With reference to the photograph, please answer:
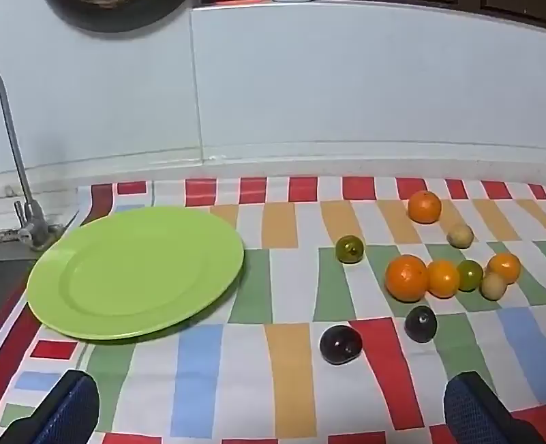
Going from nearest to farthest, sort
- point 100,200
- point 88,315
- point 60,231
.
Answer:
point 88,315, point 60,231, point 100,200

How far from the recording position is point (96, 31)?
463 millimetres

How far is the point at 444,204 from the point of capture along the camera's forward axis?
52.2 cm

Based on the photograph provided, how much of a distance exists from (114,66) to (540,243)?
1.888 feet

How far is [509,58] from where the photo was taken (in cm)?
49.4

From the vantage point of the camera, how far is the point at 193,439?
0.240m

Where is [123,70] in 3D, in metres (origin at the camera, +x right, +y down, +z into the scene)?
(-0.193, -0.199, 0.495)

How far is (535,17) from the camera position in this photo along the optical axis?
0.520 metres

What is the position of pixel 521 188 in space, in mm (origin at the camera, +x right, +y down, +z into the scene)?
(372, -57, 551)

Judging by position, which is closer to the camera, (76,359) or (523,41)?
(76,359)

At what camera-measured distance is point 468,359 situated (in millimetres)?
289

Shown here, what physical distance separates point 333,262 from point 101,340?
232mm

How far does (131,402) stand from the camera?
265 millimetres

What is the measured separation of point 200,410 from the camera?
0.262 meters

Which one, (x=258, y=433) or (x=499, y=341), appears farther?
(x=499, y=341)

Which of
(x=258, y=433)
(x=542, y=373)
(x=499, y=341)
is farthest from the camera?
(x=499, y=341)

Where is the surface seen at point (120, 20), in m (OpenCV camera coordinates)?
(-0.181, -0.247, 0.441)

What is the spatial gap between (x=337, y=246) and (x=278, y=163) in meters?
0.184

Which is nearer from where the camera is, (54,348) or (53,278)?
(54,348)

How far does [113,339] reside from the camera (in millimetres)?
322

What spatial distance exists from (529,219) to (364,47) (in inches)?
12.29

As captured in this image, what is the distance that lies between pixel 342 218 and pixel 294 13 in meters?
0.260

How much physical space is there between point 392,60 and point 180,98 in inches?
10.96
